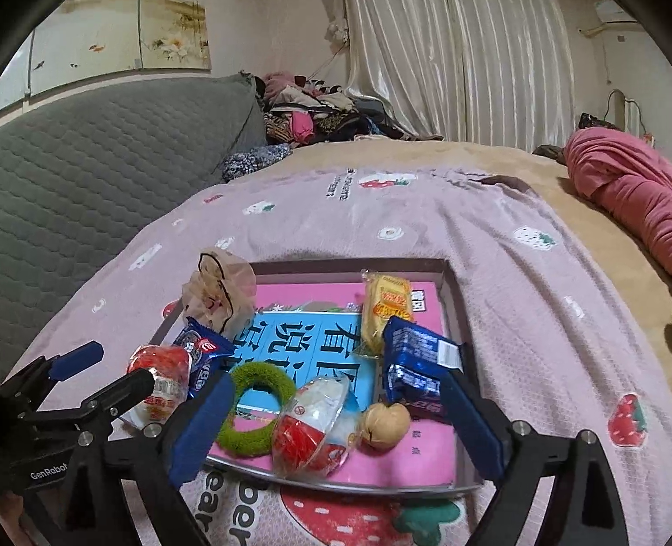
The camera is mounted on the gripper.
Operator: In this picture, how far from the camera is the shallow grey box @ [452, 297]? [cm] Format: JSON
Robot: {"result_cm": 24.8}
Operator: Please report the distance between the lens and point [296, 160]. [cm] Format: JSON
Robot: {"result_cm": 111.6}
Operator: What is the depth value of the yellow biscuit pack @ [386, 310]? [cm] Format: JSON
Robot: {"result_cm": 21.8}
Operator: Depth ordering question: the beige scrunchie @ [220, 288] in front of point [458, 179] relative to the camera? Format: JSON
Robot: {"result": true}
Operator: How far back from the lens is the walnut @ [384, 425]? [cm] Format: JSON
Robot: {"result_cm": 14.5}
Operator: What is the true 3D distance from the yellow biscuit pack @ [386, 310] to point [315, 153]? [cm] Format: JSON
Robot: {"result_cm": 112.3}
